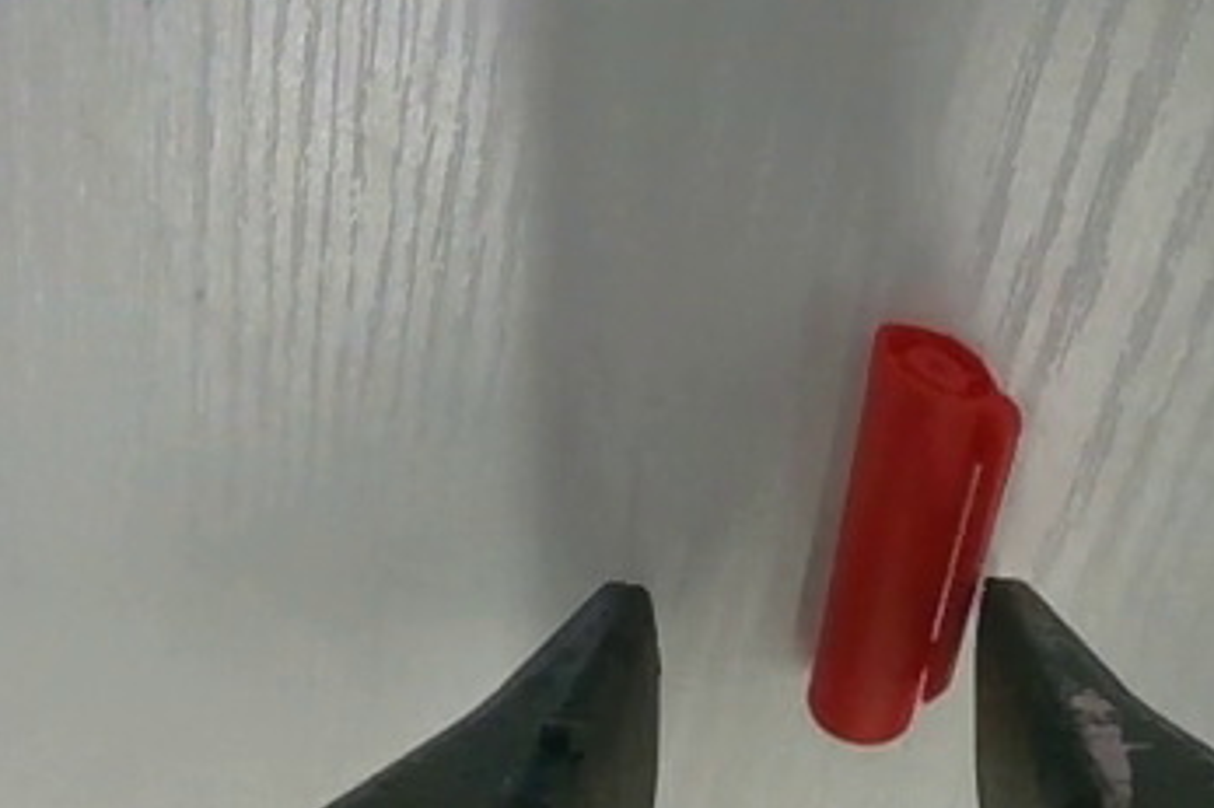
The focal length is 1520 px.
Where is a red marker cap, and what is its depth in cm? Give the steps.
Position in the image: (935, 414)
Edge pixels: (842, 526), (979, 552)
Size in the image = sqrt((979 - 842)**2 + (552 - 526)**2) = 139 px
True size ~ 1.4 cm
Distance from the camera = focal length * true size / size in the image = 1520 * 1.4 / 139 = 15.3 cm
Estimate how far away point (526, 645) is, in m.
0.158
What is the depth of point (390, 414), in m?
0.145
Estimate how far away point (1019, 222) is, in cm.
14.0
